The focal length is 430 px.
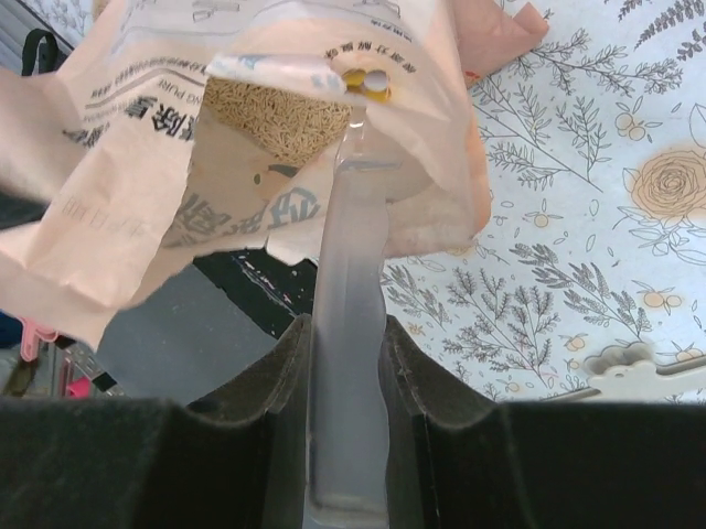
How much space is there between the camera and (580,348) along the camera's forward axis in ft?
1.064

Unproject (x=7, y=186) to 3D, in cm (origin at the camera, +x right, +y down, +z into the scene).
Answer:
(-14.2, -3.4, 17.5)

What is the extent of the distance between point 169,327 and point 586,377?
19.84 inches

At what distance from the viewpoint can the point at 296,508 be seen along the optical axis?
0.091 metres

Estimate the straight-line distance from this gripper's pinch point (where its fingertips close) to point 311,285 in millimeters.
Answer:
287

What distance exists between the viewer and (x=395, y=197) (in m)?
0.168

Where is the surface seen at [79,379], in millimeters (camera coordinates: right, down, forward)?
(-519, 210, 814)

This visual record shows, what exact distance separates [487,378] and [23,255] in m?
0.338

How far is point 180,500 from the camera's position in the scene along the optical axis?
1.61 inches

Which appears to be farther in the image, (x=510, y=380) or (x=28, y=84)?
(x=510, y=380)

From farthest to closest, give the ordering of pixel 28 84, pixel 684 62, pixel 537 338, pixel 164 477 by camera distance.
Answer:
pixel 537 338, pixel 684 62, pixel 28 84, pixel 164 477

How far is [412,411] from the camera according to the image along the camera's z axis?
0.070 meters

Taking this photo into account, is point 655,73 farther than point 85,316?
Yes

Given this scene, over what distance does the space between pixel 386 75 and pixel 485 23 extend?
0.135 meters

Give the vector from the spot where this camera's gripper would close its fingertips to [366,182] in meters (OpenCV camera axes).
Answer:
(0.006, -0.052, 0.015)

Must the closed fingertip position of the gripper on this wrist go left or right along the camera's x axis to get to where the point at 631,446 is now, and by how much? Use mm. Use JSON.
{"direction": "right", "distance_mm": 22}

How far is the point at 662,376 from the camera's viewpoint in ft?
0.960

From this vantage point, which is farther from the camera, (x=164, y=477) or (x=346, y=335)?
(x=346, y=335)

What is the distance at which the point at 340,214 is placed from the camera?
15.6 centimetres

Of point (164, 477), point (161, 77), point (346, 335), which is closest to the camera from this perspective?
point (164, 477)

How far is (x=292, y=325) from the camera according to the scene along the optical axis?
0.427 ft

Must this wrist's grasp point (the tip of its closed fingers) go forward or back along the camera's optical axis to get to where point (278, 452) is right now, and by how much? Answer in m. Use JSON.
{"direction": "back", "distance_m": 0.078}

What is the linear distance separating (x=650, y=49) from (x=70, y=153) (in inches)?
11.94

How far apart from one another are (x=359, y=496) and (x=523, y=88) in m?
0.260

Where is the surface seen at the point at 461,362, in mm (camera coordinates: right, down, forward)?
(95, 82, 381)

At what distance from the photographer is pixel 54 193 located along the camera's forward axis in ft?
0.559

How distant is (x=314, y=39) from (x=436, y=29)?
0.186ft
